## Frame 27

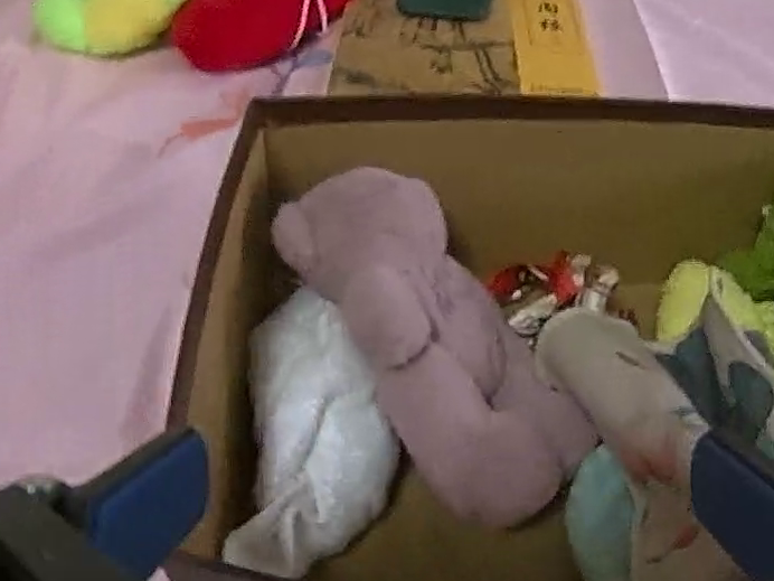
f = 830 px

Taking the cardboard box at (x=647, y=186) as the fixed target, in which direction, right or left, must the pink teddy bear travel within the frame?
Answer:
right
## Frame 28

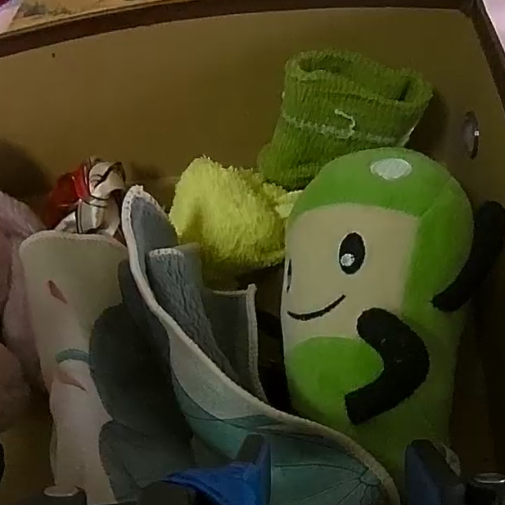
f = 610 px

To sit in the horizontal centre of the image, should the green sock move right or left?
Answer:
left
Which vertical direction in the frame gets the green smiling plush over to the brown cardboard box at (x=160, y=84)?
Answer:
up
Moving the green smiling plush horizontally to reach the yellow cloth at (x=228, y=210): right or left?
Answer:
left
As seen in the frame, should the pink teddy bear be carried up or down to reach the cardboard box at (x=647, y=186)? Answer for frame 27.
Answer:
up
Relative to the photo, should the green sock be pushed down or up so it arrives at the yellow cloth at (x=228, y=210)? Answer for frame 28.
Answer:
down
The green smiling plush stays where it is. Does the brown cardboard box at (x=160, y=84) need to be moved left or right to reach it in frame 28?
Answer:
right
